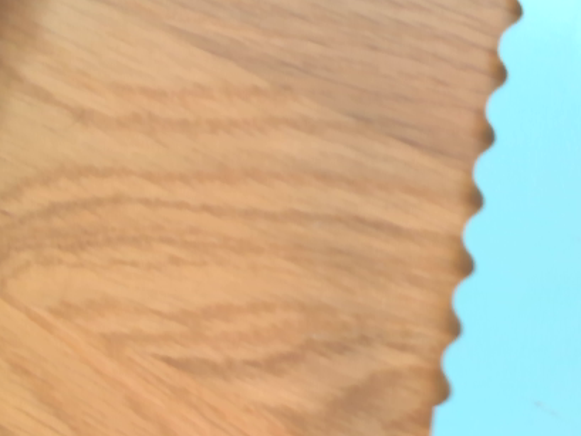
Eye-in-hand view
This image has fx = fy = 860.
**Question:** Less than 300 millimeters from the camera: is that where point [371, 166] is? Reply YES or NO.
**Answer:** YES

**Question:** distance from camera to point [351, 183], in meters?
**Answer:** Point [351, 183] lies at roughly 0.135 meters from the camera.

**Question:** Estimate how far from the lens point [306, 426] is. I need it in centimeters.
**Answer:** Point [306, 426] has a depth from the camera of 13.5 centimeters.

